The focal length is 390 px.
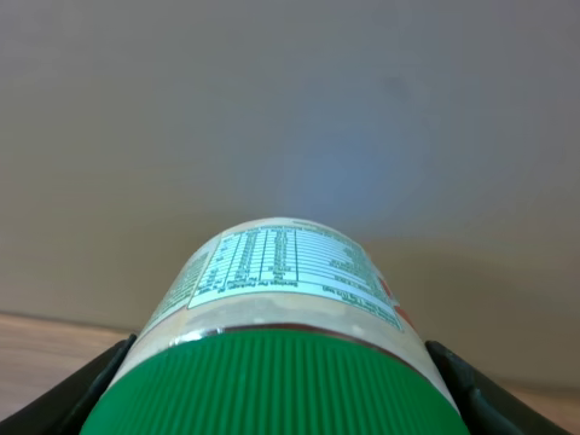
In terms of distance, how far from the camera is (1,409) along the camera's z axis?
301 mm

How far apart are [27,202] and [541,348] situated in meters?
0.339

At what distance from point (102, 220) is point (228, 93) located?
14.0cm

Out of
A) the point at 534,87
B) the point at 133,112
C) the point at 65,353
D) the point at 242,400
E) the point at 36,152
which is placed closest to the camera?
the point at 242,400

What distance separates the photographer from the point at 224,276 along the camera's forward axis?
0.080 m

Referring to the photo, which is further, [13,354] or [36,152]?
[13,354]

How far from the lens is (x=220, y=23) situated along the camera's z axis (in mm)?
156

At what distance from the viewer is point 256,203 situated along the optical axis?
0.696 ft

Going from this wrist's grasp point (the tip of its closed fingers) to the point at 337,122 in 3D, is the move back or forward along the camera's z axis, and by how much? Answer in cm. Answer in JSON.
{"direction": "forward", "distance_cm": 7.6}

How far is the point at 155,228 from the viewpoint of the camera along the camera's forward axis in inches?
9.76

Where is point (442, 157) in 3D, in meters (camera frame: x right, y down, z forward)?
(0.065, -0.025, 0.168)

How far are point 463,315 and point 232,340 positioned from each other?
0.649ft

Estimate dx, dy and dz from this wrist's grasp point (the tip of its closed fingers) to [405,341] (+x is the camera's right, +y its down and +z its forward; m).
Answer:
(0.023, -0.012, -0.024)

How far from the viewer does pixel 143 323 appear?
1.078ft

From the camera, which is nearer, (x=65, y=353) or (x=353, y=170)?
(x=353, y=170)

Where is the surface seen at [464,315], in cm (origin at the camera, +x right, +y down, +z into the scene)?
(9.9, 5.6, 22.3)

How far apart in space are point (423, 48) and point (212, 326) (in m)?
0.128

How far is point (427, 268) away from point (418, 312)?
0.036 meters

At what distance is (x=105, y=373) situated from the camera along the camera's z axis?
74 mm

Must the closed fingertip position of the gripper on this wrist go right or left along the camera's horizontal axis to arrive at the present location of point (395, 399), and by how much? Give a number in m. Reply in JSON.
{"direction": "right", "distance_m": 0.018}

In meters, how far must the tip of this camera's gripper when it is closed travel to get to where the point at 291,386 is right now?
0.043

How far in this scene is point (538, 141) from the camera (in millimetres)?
153

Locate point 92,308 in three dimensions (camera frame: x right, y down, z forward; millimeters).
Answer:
(-173, 80, 337)

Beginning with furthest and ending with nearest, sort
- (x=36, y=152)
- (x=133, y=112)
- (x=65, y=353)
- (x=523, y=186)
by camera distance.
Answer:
(x=65, y=353) → (x=36, y=152) → (x=133, y=112) → (x=523, y=186)

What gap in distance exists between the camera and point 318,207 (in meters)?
0.203

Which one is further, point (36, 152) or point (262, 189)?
point (36, 152)

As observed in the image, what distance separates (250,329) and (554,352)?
0.754 feet
